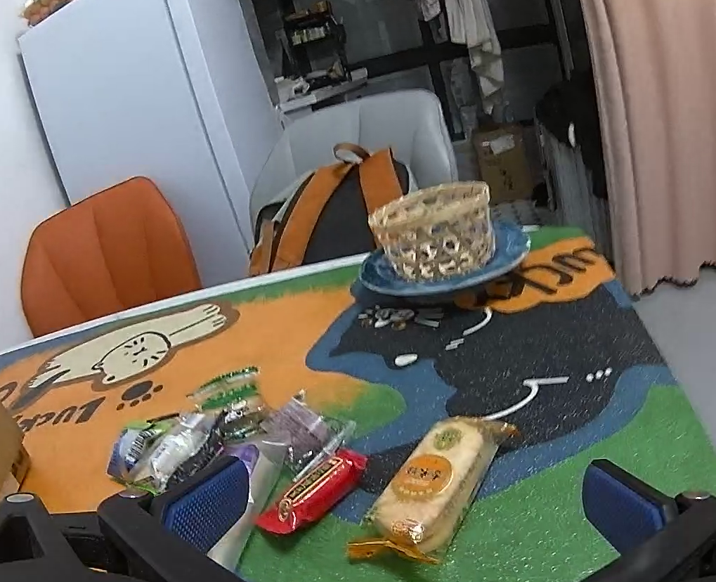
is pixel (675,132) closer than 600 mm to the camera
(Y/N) N
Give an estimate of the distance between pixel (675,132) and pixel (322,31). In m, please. 2.192 m
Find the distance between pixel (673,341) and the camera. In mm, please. 1359 mm
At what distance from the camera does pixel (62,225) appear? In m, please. 1.183 m
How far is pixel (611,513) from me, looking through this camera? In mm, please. 97 mm
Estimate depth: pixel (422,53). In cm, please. 299.1 cm
